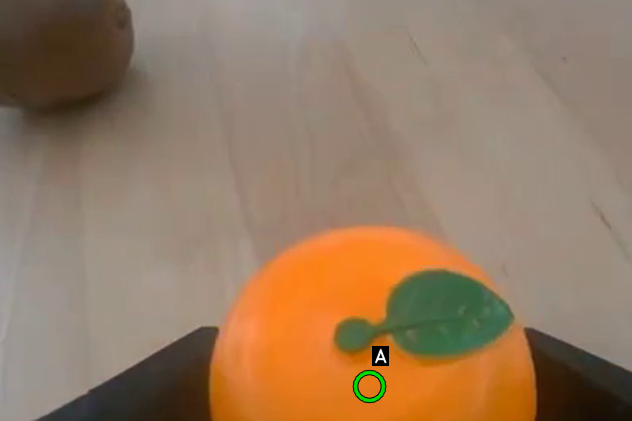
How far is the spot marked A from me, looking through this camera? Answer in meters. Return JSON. {"value_m": 0.07}
